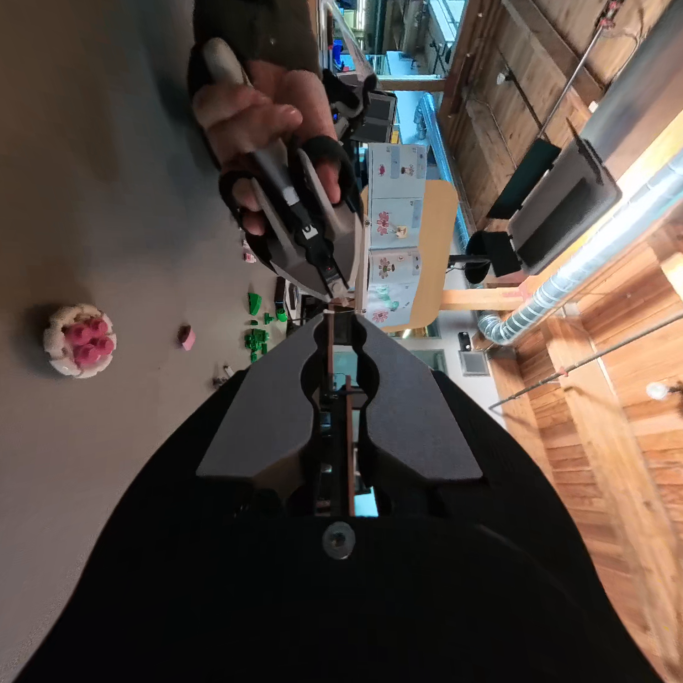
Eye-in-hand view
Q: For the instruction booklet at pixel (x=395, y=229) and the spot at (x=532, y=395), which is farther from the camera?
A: spot at (x=532, y=395)
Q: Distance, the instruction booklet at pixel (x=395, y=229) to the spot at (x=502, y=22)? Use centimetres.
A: 638.9
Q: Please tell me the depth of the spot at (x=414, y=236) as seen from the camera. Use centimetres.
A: 63.6
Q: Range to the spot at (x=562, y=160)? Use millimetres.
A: 705
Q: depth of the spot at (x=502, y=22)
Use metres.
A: 4.363
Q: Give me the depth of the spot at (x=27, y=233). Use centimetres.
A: 9.7
